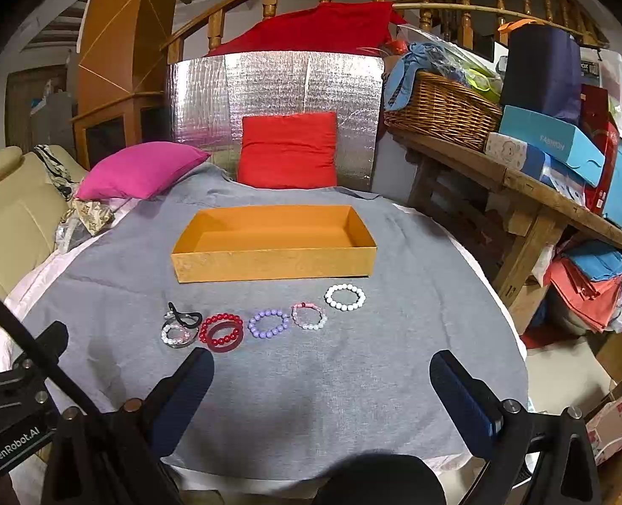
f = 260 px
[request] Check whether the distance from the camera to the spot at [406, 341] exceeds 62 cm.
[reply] No.
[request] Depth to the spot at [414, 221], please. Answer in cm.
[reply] 71.1
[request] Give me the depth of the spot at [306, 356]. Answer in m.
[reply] 0.323
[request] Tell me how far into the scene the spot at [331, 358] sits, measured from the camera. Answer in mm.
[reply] 322
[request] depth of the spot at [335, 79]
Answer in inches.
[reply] 38.0
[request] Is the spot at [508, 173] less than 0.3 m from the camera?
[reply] No.
